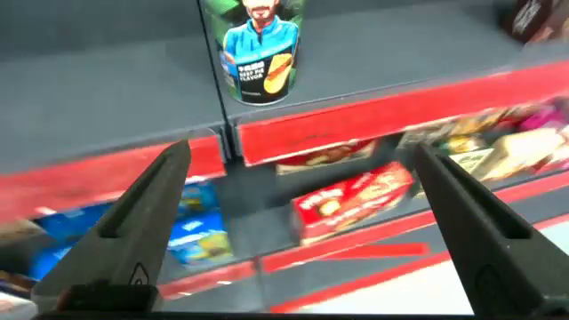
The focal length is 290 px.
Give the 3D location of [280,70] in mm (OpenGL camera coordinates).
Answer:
(-2, 73, -239)

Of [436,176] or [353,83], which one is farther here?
[353,83]

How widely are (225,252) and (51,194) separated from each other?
0.370 m

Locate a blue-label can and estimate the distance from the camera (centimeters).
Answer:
(258, 50), 22.0 centimeters

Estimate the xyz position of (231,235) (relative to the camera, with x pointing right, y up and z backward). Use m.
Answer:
(-0.110, -0.161, -0.615)

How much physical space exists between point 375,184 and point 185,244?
0.365 m

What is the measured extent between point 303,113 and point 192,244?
34.8cm

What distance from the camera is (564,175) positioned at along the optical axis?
2.314 ft

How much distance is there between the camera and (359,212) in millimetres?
573

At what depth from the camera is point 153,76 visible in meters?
0.286

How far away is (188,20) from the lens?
13.50 inches

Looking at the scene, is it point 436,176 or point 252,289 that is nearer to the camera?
point 436,176

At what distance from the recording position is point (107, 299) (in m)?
0.060

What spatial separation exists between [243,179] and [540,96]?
21.44 inches

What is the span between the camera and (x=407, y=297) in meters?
1.033

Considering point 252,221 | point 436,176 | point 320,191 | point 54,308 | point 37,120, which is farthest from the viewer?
point 252,221

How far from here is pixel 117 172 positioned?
0.242m

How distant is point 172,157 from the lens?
10.9cm
